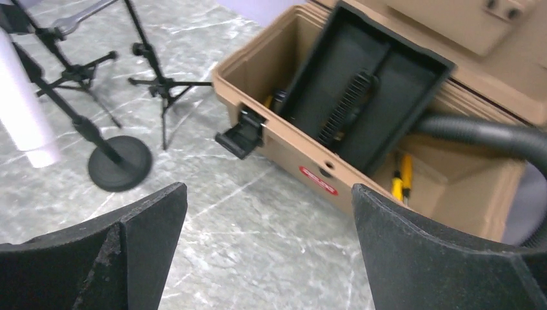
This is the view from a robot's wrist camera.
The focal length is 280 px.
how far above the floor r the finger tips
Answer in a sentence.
The fingertips are 0.360 m off the floor.

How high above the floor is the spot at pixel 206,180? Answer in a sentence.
Relative to the floor, the height of the spot at pixel 206,180 is 0.000 m.

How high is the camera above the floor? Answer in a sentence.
The camera is 0.503 m above the floor.

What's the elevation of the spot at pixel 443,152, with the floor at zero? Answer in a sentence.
Measured up from the floor, the spot at pixel 443,152 is at 0.066 m.

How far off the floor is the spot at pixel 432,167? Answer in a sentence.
Measured up from the floor, the spot at pixel 432,167 is at 0.017 m.

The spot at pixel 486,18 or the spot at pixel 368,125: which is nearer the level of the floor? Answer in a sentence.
The one that's lower is the spot at pixel 368,125.

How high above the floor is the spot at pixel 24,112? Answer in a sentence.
Relative to the floor, the height of the spot at pixel 24,112 is 0.271 m.

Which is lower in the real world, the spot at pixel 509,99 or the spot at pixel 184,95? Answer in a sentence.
Of the spot at pixel 509,99 and the spot at pixel 184,95, the spot at pixel 184,95 is lower.

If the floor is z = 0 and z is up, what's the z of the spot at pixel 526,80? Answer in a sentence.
Measured up from the floor, the spot at pixel 526,80 is at 0.212 m.

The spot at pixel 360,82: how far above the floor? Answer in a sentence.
The spot at pixel 360,82 is 0.168 m above the floor.

